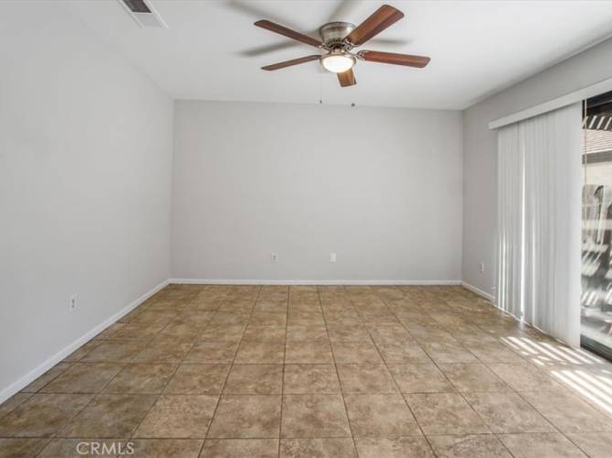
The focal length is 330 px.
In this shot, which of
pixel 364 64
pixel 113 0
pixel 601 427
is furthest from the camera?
pixel 364 64

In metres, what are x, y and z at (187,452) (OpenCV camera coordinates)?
(-0.57, 1.08, 1.60)

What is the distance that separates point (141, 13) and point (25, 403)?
274cm

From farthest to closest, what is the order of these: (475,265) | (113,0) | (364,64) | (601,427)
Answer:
(475,265) > (364,64) > (113,0) > (601,427)

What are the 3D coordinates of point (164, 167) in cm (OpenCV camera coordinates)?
(-189, -83, 446)

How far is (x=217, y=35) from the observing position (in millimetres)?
2785

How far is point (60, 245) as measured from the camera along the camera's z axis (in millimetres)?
2483

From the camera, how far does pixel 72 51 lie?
256cm

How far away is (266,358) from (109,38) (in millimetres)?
3048

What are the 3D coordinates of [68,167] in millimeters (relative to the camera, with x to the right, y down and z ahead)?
(-1819, -475, 2567)

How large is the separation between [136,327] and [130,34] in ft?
8.62

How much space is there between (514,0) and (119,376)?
3732mm

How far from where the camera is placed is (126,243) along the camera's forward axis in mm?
3475

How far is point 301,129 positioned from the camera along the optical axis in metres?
4.71

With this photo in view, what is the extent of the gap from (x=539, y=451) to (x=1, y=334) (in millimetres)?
3025

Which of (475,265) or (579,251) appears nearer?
(579,251)

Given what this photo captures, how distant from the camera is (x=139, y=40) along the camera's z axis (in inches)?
116

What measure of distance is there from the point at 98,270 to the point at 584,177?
171 inches

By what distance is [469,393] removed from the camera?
210 centimetres

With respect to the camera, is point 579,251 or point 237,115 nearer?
point 579,251

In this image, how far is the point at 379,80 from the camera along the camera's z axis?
3.69 metres

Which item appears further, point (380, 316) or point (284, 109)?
point (284, 109)

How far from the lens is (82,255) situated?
8.97 ft
